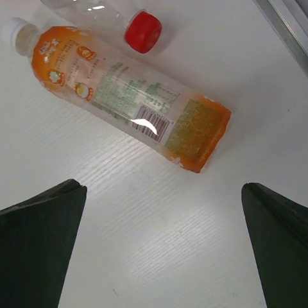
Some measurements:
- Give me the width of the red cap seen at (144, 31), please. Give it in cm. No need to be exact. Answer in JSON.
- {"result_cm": 3}
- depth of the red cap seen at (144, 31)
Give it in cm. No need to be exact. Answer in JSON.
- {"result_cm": 24}
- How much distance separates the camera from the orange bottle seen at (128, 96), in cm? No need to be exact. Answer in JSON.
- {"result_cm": 23}
